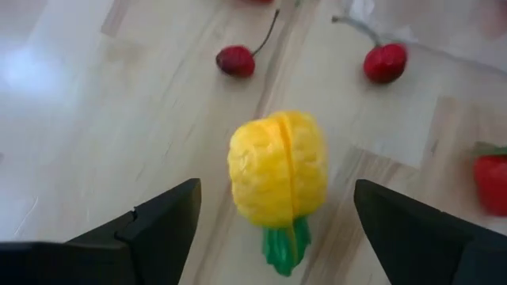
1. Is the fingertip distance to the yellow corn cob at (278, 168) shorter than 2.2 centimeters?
yep
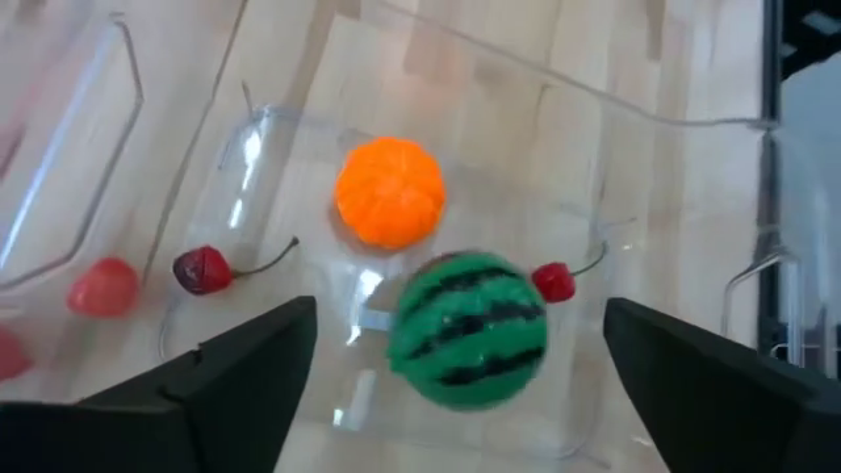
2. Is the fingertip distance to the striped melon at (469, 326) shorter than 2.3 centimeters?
nope
